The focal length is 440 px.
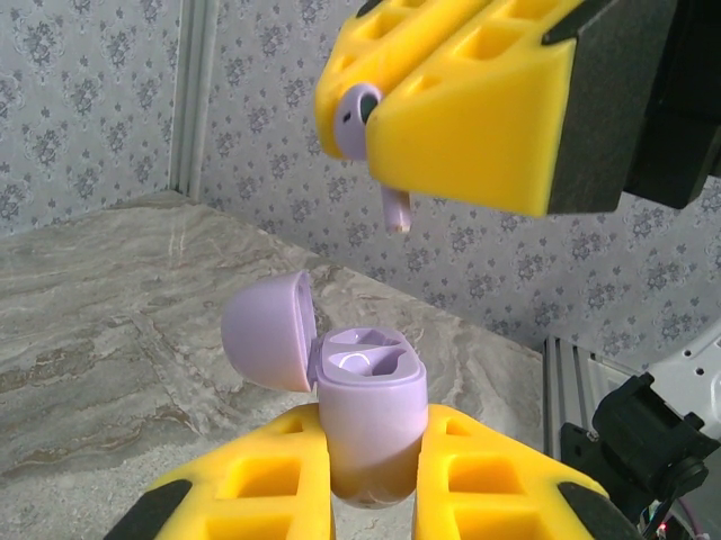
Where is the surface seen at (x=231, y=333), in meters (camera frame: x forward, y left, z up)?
(0.080, 0.024, -0.011)

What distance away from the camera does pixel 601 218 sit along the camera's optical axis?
0.647 meters

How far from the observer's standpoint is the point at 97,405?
39.4 centimetres

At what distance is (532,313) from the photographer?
28.99 inches

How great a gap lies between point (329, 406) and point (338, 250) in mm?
744

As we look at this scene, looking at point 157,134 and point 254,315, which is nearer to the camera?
point 254,315

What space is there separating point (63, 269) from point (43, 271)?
2.0 cm

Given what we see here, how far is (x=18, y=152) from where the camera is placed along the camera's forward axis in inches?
21.92

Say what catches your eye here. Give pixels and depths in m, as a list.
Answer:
- lilac earbud (362, 111): 0.090 m
- lilac case (372, 394): 0.073 m

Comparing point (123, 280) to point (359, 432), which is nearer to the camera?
point (359, 432)

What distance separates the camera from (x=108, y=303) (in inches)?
20.11

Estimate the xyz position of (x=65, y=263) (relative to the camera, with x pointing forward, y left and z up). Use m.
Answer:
(0.549, 0.377, 0.009)

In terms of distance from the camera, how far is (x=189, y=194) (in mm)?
868

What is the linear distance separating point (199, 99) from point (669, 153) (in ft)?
2.674

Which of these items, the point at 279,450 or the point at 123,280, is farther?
the point at 123,280

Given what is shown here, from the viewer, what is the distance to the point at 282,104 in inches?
29.44

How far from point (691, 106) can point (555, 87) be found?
0.058 m

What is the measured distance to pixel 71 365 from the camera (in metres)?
0.423
